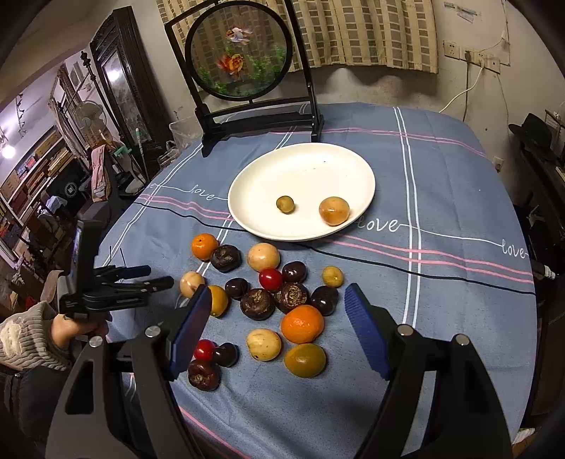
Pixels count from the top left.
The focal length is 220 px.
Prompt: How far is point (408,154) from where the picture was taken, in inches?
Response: 14.7 in or so.

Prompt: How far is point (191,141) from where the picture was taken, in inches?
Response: 47.6 in or so.

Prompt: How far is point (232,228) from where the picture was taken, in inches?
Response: 14.9 in or so.

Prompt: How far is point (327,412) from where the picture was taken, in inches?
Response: 6.5 in or so.

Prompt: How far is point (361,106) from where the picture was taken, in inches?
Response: 22.3 in or so.

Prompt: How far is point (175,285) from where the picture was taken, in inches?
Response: 12.7 in or so.

